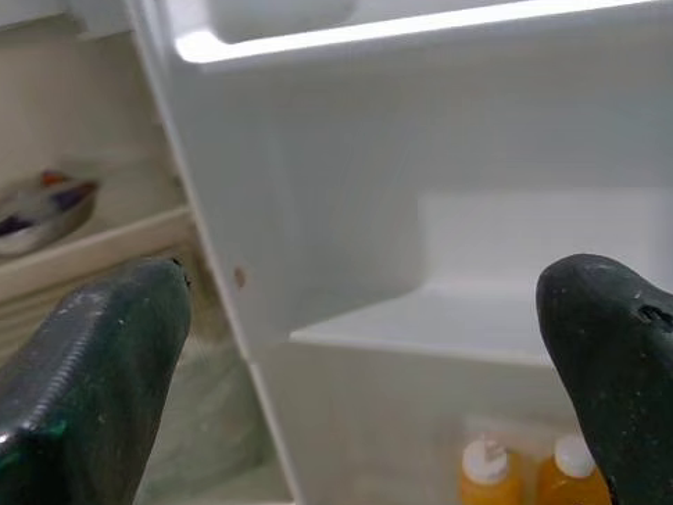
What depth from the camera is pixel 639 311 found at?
0.075 metres

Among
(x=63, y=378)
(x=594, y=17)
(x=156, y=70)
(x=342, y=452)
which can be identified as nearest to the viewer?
(x=63, y=378)

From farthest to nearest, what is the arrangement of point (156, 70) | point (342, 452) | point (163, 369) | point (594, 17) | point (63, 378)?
point (342, 452), point (156, 70), point (594, 17), point (163, 369), point (63, 378)

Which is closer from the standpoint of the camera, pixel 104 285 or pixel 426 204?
pixel 104 285

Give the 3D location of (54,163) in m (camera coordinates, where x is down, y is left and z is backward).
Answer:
(-0.137, 0.431, -0.854)

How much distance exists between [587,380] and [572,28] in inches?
7.98

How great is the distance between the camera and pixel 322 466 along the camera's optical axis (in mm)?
540

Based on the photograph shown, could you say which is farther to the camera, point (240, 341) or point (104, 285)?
point (240, 341)

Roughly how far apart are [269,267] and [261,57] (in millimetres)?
180

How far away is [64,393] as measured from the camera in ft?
0.197

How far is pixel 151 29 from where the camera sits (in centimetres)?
31.7

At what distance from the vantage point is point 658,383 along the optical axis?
69 mm

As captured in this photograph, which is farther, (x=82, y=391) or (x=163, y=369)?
(x=163, y=369)

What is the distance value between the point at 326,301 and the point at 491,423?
190 mm

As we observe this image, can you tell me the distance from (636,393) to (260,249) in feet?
1.195

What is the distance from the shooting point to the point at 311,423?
0.509 metres

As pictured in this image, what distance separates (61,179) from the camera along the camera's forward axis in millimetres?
724

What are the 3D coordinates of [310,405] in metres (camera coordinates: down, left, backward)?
(0.138, 0.023, -0.500)

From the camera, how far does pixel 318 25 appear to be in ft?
1.126

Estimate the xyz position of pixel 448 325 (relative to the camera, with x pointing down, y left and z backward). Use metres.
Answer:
(0.054, -0.082, -0.409)

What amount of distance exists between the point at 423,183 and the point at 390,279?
8.9 cm

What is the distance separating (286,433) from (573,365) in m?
0.426

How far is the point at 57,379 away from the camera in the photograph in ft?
0.201
